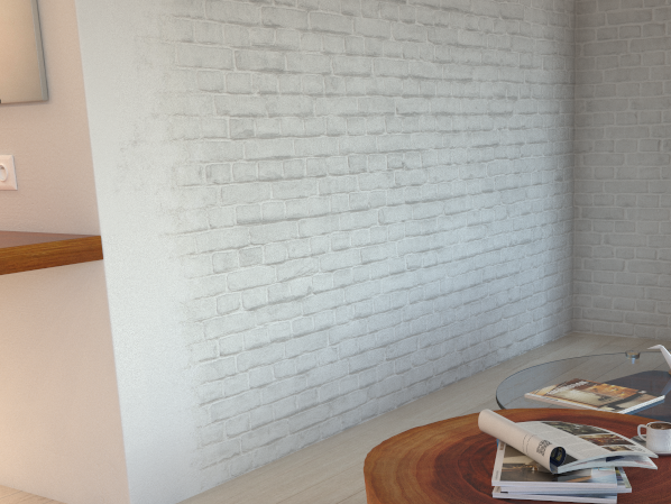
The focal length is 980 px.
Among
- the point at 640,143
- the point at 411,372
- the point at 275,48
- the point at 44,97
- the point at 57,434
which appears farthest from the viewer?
the point at 640,143

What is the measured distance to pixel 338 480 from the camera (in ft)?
11.1

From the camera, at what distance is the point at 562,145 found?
546cm

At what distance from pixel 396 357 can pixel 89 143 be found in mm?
1781

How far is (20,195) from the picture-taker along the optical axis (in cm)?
323

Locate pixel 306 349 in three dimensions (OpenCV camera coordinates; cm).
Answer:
(-11, 38, 378)

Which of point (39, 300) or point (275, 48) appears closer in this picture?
point (39, 300)

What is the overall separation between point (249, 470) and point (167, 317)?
2.31ft

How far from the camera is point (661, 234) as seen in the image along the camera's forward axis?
532cm

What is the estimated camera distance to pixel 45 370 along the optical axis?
3.29m

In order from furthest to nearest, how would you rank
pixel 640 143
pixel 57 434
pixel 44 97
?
1. pixel 640 143
2. pixel 57 434
3. pixel 44 97

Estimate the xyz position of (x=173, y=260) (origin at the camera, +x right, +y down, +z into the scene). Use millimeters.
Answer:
(-521, 35, 3243)

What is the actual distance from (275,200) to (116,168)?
715 millimetres

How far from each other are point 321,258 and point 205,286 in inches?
24.3

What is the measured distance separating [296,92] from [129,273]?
3.30 feet

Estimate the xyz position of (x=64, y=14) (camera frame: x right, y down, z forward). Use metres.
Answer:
(-0.77, -0.67, 2.98)

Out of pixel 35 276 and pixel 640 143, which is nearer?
pixel 35 276

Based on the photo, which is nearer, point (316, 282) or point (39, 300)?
point (39, 300)

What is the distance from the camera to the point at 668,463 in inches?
83.1

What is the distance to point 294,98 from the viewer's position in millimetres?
3686

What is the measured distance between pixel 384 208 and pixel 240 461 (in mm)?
1262

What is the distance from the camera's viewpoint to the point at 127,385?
310 centimetres

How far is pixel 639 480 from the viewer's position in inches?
79.2
